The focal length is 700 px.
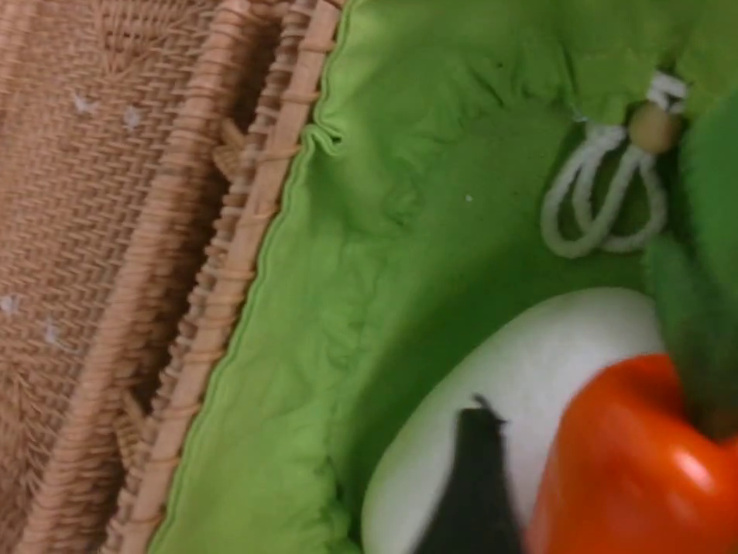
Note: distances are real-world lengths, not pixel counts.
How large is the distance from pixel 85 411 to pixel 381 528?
0.100 metres

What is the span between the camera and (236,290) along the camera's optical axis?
0.563 feet

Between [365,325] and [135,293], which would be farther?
[365,325]

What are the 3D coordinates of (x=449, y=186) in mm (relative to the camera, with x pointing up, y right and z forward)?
(32, 28, 246)

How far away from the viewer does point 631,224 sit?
0.772ft

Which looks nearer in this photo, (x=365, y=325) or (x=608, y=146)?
(x=608, y=146)

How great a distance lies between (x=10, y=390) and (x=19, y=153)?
10.3 centimetres

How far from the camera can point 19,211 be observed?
29.9 centimetres

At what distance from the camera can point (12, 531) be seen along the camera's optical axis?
252 millimetres

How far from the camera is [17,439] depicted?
267 millimetres

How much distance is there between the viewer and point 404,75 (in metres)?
0.198

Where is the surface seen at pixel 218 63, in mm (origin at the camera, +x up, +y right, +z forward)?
(60, -43, 201)

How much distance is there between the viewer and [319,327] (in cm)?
23.0

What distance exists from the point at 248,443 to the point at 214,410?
3.4 centimetres

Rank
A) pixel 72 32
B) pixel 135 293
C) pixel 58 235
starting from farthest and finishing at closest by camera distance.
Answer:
pixel 72 32, pixel 58 235, pixel 135 293

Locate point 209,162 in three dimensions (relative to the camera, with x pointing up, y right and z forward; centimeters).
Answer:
(3.3, -4.6, 20.4)

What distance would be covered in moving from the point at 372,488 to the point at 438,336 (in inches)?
2.27

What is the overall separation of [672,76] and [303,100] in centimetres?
11.0

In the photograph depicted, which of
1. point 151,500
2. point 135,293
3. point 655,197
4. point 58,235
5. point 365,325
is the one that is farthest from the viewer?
point 58,235

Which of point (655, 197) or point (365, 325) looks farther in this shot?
point (365, 325)

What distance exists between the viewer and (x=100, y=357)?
19.9 cm

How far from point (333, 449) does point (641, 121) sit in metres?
0.151

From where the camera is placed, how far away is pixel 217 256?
0.573 ft
